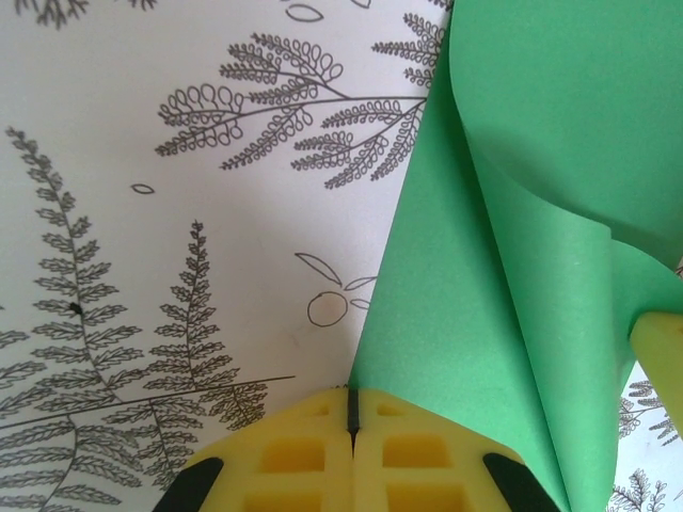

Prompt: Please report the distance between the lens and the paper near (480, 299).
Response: Its depth is about 9.7 cm.

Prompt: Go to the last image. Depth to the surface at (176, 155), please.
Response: That's 6.8 cm.

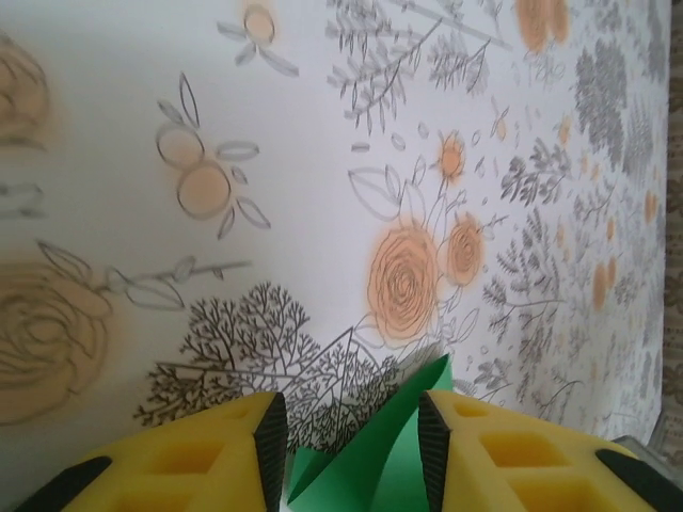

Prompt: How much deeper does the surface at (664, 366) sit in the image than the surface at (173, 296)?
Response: It's 53.9 cm farther away.

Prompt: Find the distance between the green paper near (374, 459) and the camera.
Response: Approximately 11.5 cm.

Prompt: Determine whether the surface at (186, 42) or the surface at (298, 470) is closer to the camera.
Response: Should be the surface at (186, 42).

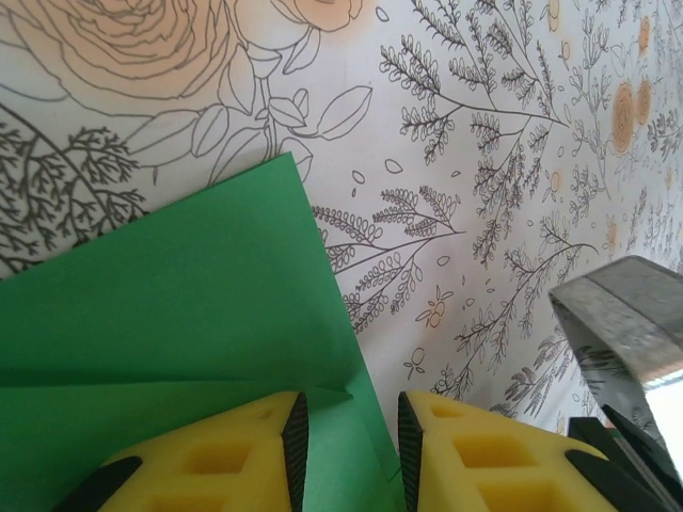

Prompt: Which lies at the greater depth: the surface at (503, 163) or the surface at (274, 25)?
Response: It's the surface at (503, 163).

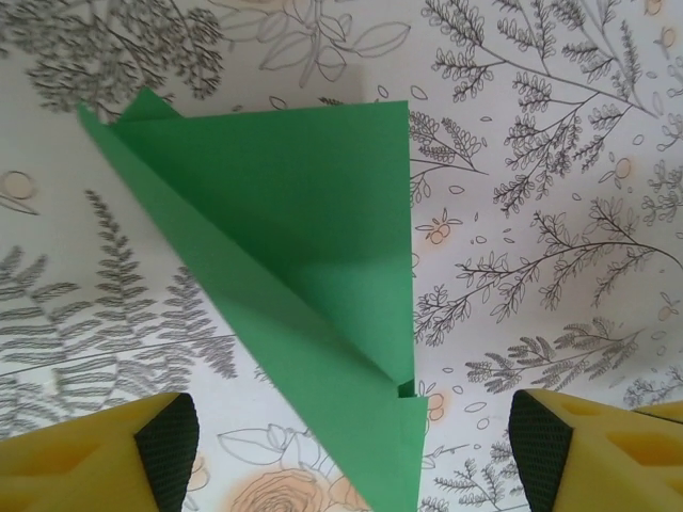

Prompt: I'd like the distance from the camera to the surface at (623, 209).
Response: The camera is 18.7 cm from the surface at (623, 209).

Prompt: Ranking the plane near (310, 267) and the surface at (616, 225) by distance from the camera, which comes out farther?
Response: The surface at (616, 225) is the farther one.

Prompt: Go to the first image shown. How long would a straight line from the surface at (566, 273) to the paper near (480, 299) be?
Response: Roughly 1.9 cm in a straight line.

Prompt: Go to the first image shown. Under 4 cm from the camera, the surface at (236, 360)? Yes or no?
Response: no

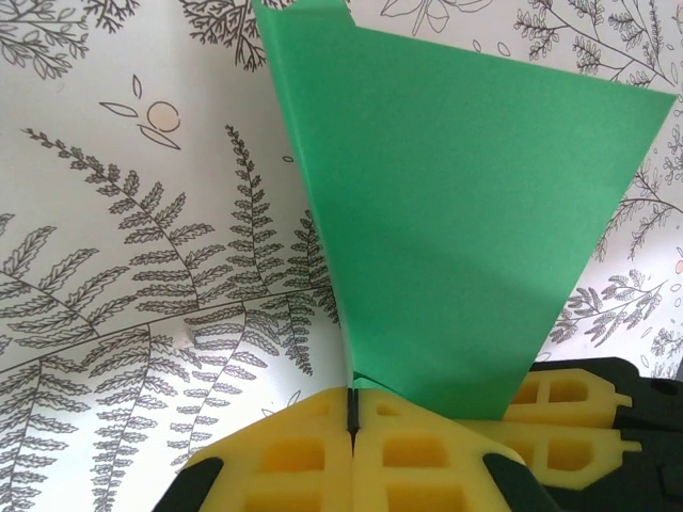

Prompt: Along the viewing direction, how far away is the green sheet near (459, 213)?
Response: About 9.3 cm.

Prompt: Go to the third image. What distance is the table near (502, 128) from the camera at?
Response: Around 14.6 cm.

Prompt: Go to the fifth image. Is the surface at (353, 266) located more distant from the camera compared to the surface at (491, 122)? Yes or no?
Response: yes

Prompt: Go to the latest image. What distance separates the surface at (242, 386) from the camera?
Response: It's about 12.4 cm away.

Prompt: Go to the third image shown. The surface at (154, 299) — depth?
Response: Roughly 7.1 cm.

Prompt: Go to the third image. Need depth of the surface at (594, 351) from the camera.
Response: About 9.1 cm.

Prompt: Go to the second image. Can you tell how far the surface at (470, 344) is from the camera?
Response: Its depth is about 17.8 cm.

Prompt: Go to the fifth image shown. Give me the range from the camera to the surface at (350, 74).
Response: Maybe 8.5 cm.

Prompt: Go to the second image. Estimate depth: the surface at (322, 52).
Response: About 11.3 cm.

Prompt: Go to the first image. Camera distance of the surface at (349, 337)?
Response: Around 9.0 cm.

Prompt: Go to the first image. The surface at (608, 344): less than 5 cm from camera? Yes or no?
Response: no

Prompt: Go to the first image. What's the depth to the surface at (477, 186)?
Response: About 8.9 cm.

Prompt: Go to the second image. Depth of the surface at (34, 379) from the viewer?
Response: Looks like 7.0 cm.

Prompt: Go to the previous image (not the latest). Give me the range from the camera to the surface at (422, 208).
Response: That's 15.0 cm.

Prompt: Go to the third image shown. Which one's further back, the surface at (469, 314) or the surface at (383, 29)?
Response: My answer is the surface at (469, 314).

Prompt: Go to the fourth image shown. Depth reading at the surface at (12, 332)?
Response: Roughly 11.4 cm.

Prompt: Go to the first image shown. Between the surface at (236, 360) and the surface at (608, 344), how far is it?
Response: That's roughly 8.6 cm.

